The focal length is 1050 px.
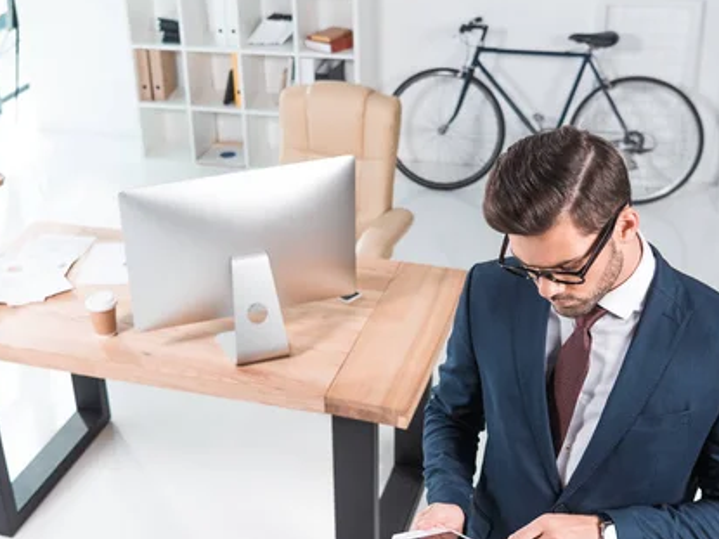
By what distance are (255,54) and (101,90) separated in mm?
1204

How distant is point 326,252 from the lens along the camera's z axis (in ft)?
8.95

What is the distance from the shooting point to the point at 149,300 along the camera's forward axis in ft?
8.60

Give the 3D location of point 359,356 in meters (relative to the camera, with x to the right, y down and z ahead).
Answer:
(0.00, 0.22, 2.71)

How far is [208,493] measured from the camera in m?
3.38

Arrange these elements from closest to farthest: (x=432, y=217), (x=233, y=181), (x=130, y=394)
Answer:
(x=233, y=181)
(x=130, y=394)
(x=432, y=217)

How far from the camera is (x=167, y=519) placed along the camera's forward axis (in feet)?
10.7

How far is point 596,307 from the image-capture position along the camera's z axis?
1.58 meters

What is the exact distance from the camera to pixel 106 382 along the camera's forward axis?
387 cm

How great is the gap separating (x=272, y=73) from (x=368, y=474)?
363 cm

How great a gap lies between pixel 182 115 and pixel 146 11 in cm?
67

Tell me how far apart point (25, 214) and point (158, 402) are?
2043 millimetres

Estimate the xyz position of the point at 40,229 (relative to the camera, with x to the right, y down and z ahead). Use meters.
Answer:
(-1.05, -0.13, 3.42)

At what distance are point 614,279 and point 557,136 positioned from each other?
24 centimetres

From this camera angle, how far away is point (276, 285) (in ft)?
8.89

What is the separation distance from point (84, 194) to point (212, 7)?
4.05 feet

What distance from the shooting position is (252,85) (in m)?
5.83

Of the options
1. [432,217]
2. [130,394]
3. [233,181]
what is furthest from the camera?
[432,217]

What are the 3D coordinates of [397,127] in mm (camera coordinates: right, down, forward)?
(132, -497, 3694)

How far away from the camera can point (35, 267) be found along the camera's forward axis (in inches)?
123

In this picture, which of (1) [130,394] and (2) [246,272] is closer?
(2) [246,272]

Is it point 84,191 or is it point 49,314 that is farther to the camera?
point 84,191

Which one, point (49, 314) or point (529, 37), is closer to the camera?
point (49, 314)
